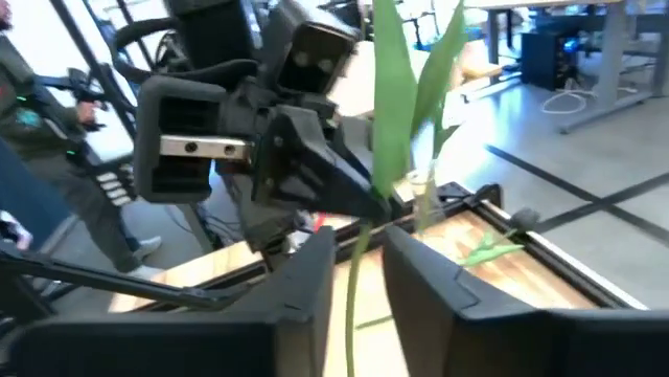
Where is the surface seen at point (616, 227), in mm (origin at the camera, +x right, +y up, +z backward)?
(1313, -197, -1557)

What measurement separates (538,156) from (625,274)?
104.3 cm

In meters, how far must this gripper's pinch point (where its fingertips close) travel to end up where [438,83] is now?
0.084

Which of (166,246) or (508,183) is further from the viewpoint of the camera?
(166,246)

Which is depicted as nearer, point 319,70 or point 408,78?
point 408,78

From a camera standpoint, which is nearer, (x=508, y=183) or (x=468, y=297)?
(x=468, y=297)

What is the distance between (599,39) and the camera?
275.5 centimetres

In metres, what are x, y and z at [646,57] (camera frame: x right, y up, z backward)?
(2.349, 0.955, -2.521)

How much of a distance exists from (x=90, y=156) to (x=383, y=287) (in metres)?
1.570

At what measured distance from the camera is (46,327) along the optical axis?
0.111 ft

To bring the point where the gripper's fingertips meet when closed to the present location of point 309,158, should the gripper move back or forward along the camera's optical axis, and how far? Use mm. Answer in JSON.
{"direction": "forward", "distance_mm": 69}

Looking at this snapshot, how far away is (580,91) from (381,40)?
133.61 inches

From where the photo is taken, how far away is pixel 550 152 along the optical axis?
222.9cm

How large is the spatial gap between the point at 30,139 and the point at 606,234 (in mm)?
2570

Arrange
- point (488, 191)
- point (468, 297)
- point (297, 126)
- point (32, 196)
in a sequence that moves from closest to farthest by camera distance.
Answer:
point (468, 297)
point (297, 126)
point (488, 191)
point (32, 196)

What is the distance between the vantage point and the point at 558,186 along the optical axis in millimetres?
1912

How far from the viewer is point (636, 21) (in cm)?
240.3

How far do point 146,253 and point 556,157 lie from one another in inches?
108.79

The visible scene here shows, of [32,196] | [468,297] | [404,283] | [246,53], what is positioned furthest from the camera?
[32,196]

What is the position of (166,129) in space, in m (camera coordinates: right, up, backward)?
(-0.081, 0.027, -0.165)

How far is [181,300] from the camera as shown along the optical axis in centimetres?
55.0

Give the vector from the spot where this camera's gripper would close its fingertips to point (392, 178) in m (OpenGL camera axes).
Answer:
(0.017, 0.022, -0.045)

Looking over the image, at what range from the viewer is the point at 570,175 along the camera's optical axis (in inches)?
77.65

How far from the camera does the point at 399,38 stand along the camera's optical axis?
0.135 meters

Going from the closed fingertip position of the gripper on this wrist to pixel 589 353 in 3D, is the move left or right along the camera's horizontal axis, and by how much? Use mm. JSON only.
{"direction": "right", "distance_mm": 16}

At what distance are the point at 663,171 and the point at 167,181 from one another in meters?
2.449

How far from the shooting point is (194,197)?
0.182 metres
